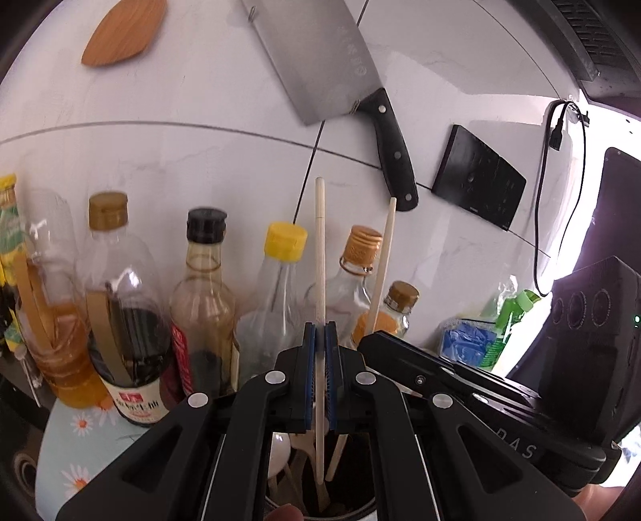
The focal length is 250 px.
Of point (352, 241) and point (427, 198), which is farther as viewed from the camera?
point (427, 198)

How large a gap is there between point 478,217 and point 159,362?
1.356ft

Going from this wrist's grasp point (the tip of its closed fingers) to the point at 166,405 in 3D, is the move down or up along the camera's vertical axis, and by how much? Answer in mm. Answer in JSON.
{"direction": "down", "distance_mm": 120}

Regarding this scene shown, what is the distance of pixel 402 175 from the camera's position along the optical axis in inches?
8.48

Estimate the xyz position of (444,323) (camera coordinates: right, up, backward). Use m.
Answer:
(0.205, -0.092, -0.370)

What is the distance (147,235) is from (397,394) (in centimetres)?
25.3

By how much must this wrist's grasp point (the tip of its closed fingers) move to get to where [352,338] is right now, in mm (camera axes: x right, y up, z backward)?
(26, -25, -72)

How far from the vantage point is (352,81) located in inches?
6.61

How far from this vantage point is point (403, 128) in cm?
20.8

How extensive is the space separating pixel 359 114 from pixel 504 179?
22.3 centimetres

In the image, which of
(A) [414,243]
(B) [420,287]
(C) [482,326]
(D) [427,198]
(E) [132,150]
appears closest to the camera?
(E) [132,150]

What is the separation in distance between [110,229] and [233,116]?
0.448 feet

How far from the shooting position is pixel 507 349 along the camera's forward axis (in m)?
0.495

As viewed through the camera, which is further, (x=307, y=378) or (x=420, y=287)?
(x=420, y=287)

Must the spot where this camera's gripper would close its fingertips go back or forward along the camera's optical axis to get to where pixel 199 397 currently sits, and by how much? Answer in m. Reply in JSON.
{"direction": "back", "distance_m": 0.064}

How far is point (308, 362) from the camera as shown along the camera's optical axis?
9.2 centimetres

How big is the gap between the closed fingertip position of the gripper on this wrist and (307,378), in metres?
0.049

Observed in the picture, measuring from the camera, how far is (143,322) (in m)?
0.178

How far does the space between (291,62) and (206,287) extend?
20.7cm

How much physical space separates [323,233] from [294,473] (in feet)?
0.598

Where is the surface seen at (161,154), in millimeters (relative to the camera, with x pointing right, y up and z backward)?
(-147, 104, -174)

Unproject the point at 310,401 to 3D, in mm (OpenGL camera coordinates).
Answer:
(-4, -44, -73)

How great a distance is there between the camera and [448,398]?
6.5 centimetres

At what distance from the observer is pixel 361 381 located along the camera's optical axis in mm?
78

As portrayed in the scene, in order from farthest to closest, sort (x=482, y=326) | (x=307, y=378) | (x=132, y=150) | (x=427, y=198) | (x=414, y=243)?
(x=482, y=326)
(x=414, y=243)
(x=427, y=198)
(x=132, y=150)
(x=307, y=378)

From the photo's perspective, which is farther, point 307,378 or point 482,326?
point 482,326

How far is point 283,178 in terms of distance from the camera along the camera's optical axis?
0.214 m
